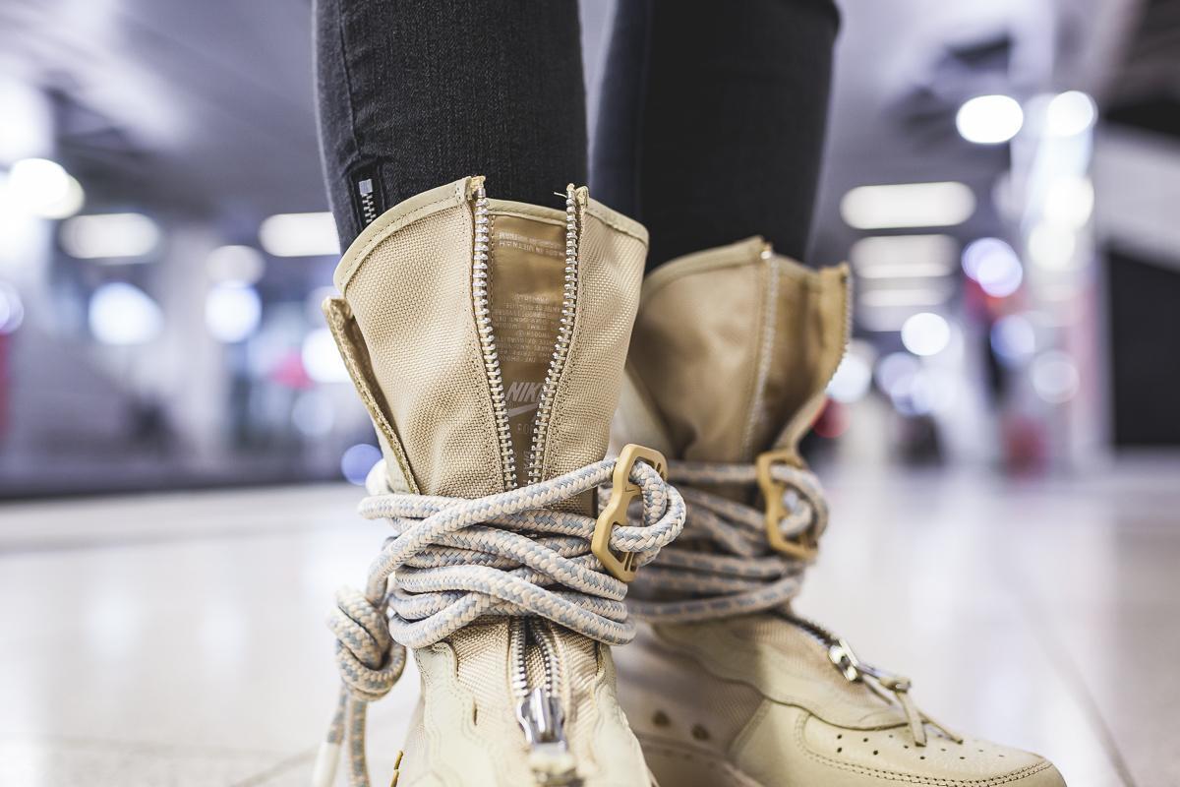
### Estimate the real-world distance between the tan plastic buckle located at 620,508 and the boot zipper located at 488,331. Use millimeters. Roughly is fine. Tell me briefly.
Best guess: 80mm.

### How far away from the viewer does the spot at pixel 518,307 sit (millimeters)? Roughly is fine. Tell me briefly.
I'd estimate 416mm.

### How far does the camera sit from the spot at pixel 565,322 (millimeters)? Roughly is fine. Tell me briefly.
Roughly 418mm.

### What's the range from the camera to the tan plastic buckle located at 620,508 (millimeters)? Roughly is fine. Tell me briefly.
Roughly 415mm from the viewpoint.

